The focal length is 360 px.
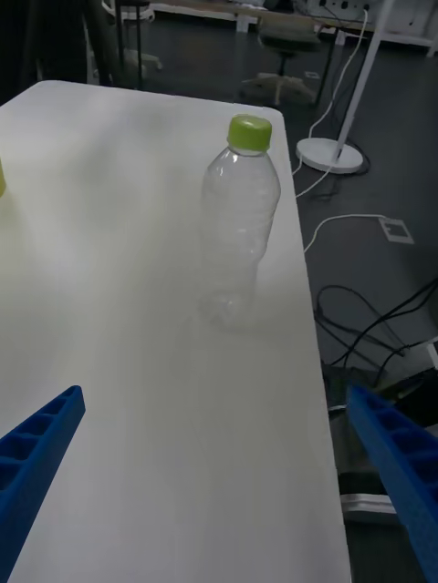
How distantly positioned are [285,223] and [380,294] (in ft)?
3.784

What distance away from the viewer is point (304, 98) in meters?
3.288

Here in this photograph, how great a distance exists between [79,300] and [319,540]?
1.022 ft

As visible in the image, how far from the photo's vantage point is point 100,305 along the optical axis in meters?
0.388

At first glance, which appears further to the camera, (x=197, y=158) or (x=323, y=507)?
(x=197, y=158)

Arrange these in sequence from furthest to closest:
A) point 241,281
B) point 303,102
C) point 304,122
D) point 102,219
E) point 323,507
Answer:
1. point 303,102
2. point 304,122
3. point 102,219
4. point 241,281
5. point 323,507

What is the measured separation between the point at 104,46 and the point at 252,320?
1.228 metres

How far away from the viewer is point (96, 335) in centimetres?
35.9

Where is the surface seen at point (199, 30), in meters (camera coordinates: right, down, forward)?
(-0.257, -3.700, 4.988)

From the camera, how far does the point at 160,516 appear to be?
254 millimetres

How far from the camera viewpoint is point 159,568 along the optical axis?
233 millimetres

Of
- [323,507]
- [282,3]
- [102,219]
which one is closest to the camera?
[323,507]

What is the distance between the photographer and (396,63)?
4.592m

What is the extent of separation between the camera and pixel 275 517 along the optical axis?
0.260 meters

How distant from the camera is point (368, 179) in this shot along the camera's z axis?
2260 mm

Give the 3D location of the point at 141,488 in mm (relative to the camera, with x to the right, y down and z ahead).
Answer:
(-56, 146, 265)

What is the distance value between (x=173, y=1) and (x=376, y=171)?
65.27 inches

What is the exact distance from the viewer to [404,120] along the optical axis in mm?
3112

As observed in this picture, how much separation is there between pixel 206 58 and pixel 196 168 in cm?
410.4

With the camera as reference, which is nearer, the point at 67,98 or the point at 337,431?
the point at 337,431

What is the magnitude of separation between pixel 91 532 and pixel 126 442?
0.064 meters

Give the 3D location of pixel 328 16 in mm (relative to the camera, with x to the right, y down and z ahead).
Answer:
(655, -1632, 2091)

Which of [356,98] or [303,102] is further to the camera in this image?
[303,102]
